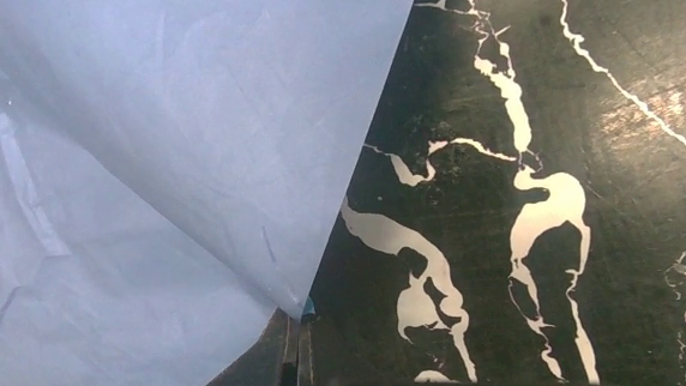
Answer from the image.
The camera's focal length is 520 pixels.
You're trying to reach the paper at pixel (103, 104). Move left or right? Answer in a sentence.

The answer is left.

Estimate the distance between the camera and the paper. Measure in inches. No need to be exact. Tell me briefly.

6 inches from the camera.

